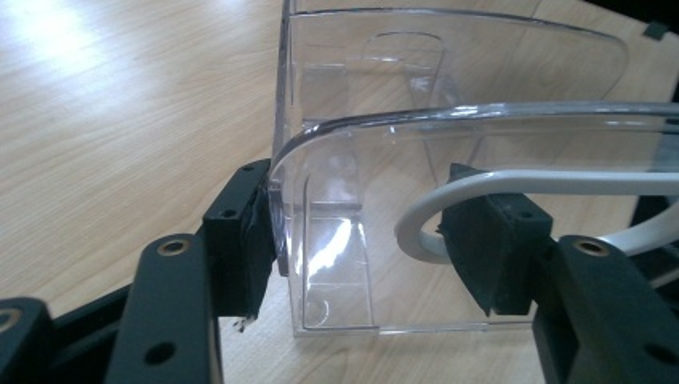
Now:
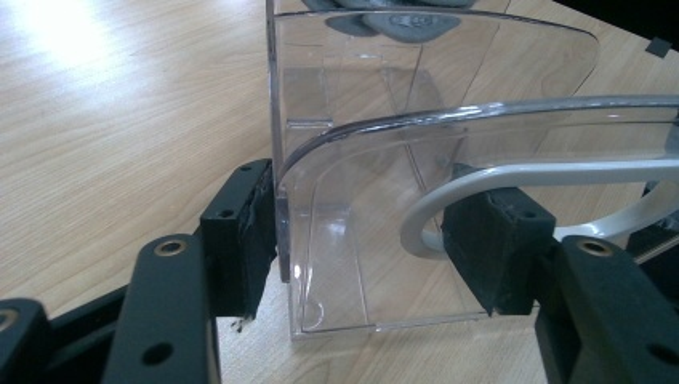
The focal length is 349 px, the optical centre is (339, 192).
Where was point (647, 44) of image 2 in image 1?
[645, 27]
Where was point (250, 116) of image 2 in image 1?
[255, 114]
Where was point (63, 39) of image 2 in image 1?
[67, 45]
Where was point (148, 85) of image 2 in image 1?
[153, 88]
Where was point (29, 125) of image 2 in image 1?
[40, 131]
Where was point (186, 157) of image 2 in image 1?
[195, 157]
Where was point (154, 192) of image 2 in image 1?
[166, 192]
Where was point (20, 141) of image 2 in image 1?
[32, 147]
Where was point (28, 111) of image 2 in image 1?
[38, 117]
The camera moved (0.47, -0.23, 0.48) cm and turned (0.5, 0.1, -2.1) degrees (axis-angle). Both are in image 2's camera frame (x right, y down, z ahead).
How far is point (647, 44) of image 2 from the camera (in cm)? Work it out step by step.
In image 1: (645, 27)
Lens distortion: small
Without the rotation = (645, 27) rotated by (-0.5, -0.1, 2.1) degrees = (648, 42)
Disparity in y = 42 - 44 = -2 px, too small to triangulate
Estimated depth ≈ 40.8 cm
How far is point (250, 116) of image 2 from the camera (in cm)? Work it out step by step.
In image 1: (255, 114)
Lens distortion: small
Without the rotation = (255, 114) rotated by (-0.5, -0.1, 2.1) degrees = (257, 114)
Disparity in x = 257 - 250 = 7 px, too small to triangulate
Estimated depth ≈ 26.7 cm
